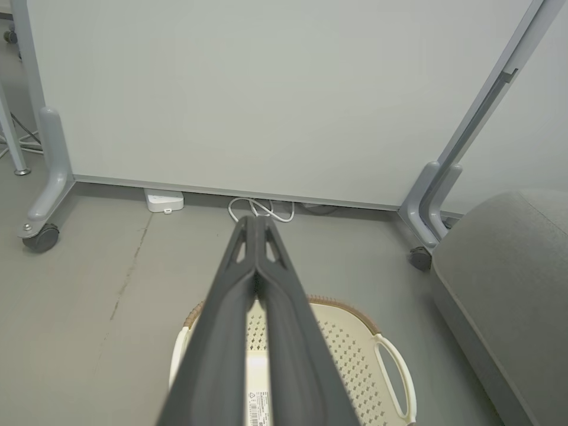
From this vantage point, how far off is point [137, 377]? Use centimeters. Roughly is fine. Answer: Approximately 46 centimeters.
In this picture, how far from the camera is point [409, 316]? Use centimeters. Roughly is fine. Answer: Roughly 70 centimeters from the viewpoint.
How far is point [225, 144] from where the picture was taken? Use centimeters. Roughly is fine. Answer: Its depth is about 69 centimeters.
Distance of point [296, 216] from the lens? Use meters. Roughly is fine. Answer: 0.89 meters, roughly.
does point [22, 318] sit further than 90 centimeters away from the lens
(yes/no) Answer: No
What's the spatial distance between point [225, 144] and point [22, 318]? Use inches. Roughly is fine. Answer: About 21 inches.
